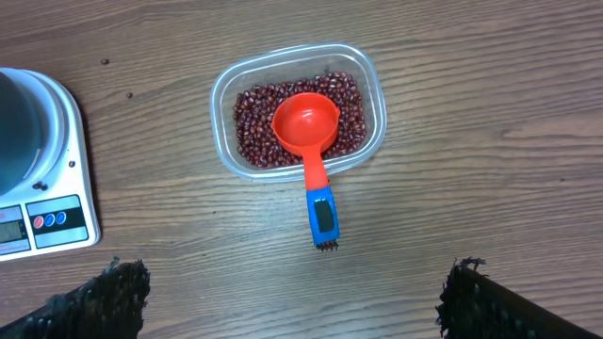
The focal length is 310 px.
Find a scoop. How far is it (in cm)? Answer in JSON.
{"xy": [306, 114], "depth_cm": 31.9}
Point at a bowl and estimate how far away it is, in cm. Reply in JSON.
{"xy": [289, 64], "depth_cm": 29.3}
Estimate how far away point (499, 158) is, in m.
0.330
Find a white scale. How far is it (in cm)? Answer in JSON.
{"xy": [49, 222], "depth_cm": 35.5}
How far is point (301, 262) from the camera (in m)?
0.345
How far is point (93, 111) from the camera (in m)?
0.377
